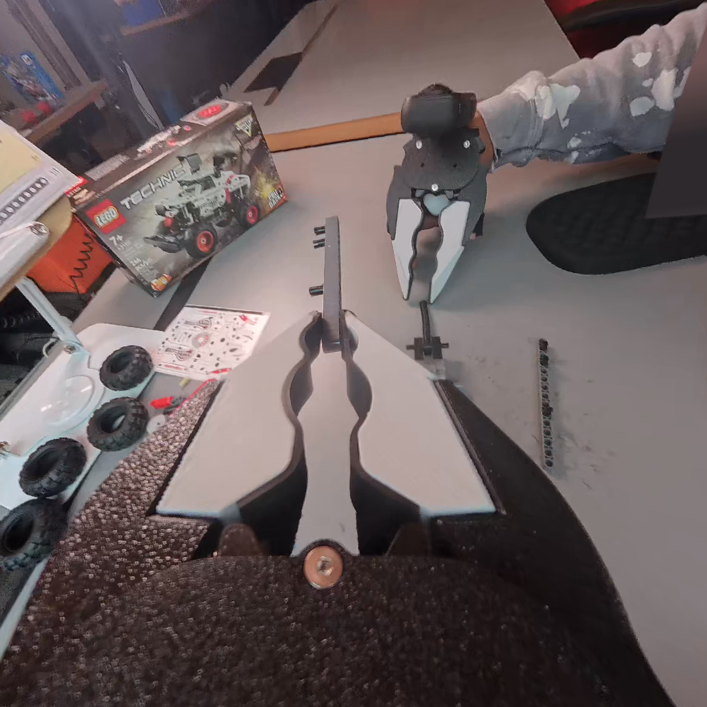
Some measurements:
Measured from the camera, pixel (x=485, y=686) is 4.2 centimeters away.
The distance from the box at pixel (x=182, y=202) to the dark beam at pixel (x=332, y=271) is 37.8 centimeters.
The distance from the camera to pixel (x=705, y=416) exceeds that to the dark beam at pixel (x=332, y=271) by 10.1 centimeters.
Comparing the box at pixel (x=182, y=202) and pixel (x=295, y=82), the smaller distance from the camera belongs to the box at pixel (x=182, y=202).
Comparing how far pixel (x=15, y=513) and pixel (x=630, y=616) are from the camera, the nearer is pixel (x=630, y=616).
From pixel (x=485, y=686) to the table at pixel (x=586, y=384) it is 30.9 centimeters.
